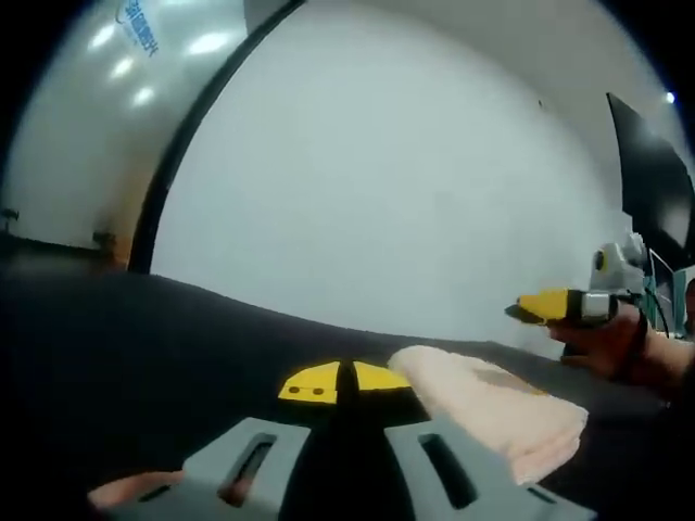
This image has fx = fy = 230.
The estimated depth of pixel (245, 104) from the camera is 575mm.
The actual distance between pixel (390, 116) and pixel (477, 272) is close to 604mm.
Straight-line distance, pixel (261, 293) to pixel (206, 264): 185mm.
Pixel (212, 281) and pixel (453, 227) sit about 746mm from each other.
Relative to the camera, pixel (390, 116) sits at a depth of 659mm.
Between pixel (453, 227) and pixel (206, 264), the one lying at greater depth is pixel (453, 227).
